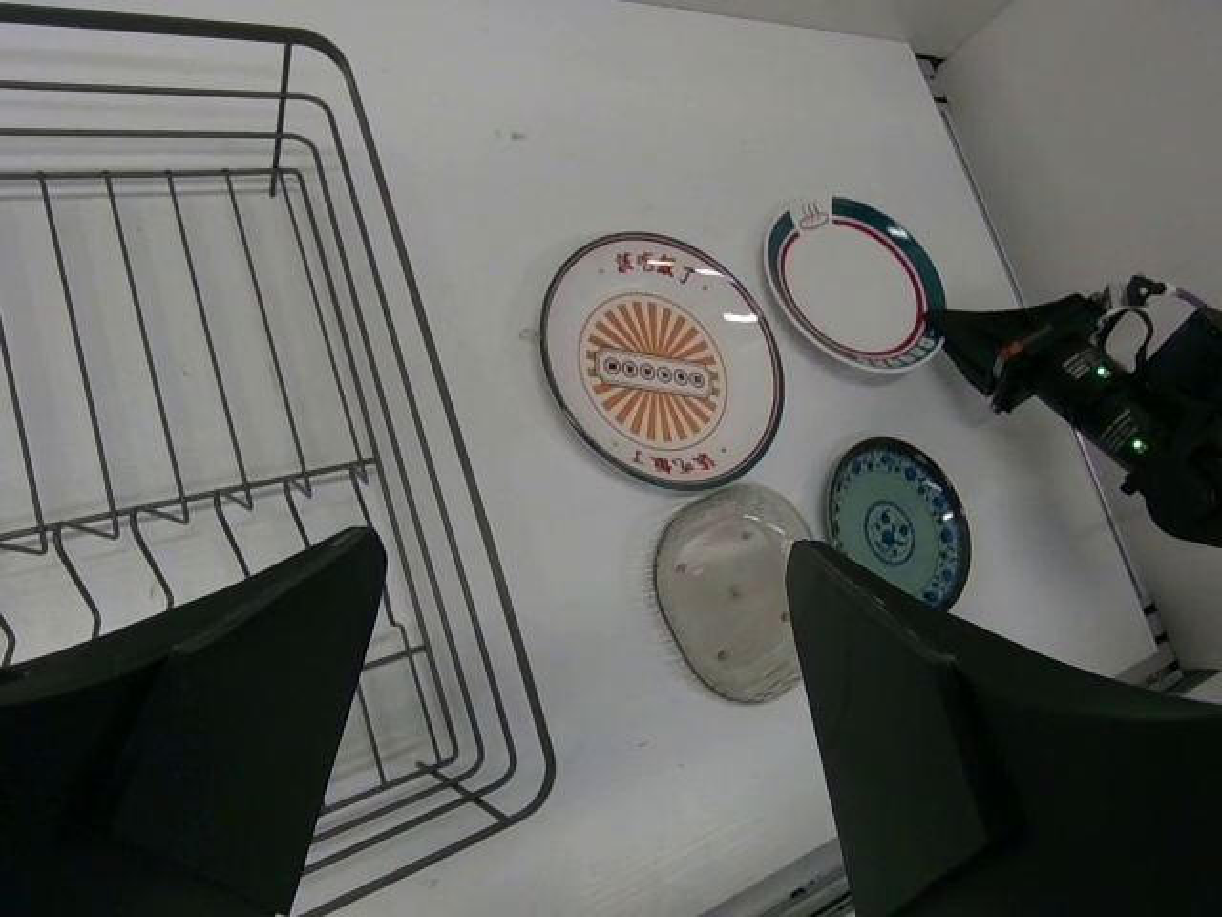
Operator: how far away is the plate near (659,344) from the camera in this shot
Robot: 56 cm
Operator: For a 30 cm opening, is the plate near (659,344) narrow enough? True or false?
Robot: true
